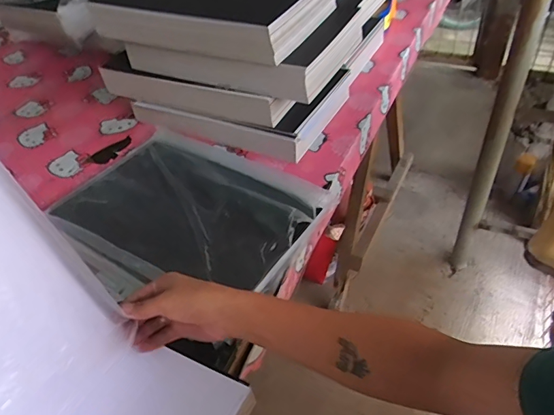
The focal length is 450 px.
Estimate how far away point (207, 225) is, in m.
0.692
